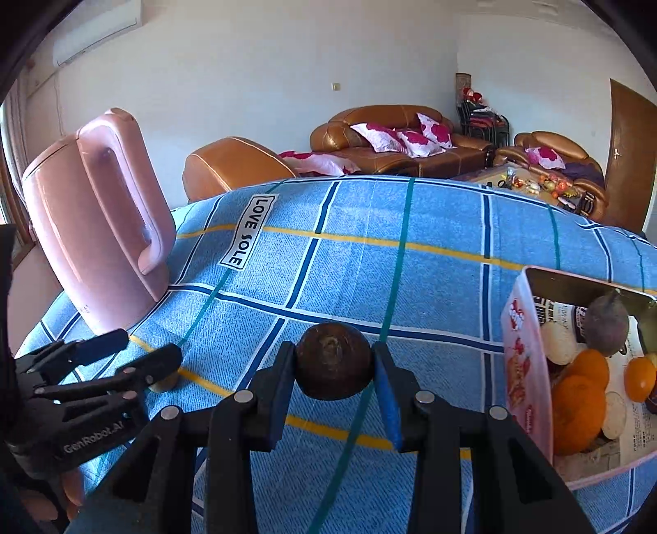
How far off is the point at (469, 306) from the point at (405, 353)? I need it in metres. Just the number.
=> 0.069
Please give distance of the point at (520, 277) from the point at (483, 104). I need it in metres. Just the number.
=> 4.126
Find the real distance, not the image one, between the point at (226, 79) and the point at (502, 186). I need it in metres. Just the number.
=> 2.200
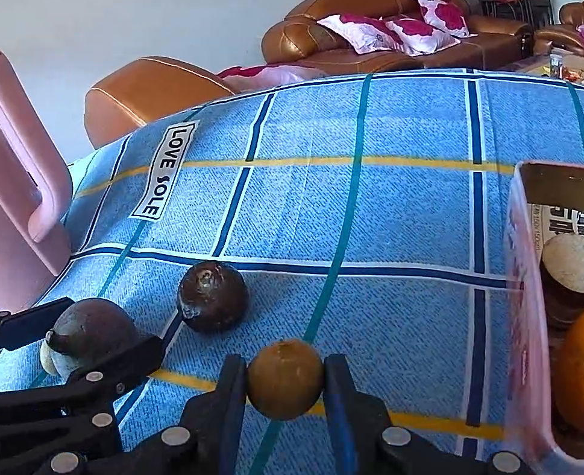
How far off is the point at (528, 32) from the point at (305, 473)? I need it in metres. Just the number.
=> 3.550
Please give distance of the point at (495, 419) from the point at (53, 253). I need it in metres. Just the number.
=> 0.335
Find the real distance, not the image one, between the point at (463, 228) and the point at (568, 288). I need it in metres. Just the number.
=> 0.084
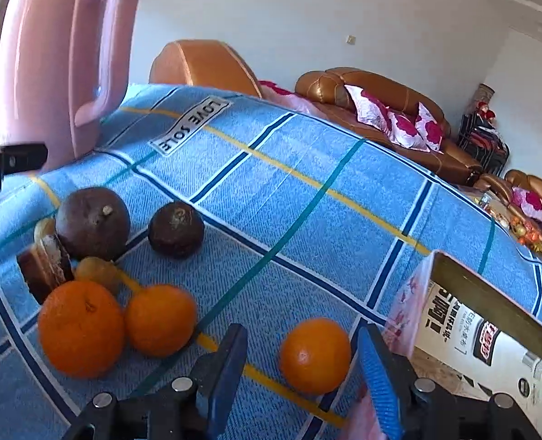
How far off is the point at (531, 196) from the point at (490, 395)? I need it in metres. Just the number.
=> 3.412
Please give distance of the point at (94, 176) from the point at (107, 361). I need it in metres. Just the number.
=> 0.187
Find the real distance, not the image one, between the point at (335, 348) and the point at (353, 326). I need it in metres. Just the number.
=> 0.052
